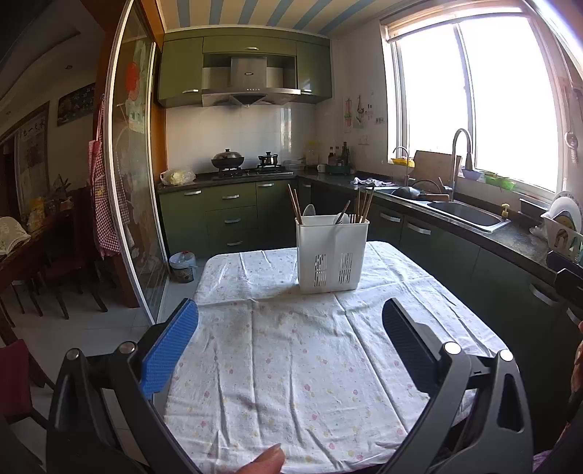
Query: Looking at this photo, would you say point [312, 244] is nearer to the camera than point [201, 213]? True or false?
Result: true
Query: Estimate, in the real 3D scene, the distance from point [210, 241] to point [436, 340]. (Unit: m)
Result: 2.079 metres
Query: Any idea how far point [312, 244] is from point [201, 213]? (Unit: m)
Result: 1.670 metres
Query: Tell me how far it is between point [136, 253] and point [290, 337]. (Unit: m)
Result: 1.186 metres
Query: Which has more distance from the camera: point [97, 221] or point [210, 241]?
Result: point [210, 241]
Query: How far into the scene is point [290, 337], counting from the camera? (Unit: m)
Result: 0.358 metres
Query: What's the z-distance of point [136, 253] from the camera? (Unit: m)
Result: 1.107 metres
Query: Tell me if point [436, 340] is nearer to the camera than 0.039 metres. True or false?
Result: false
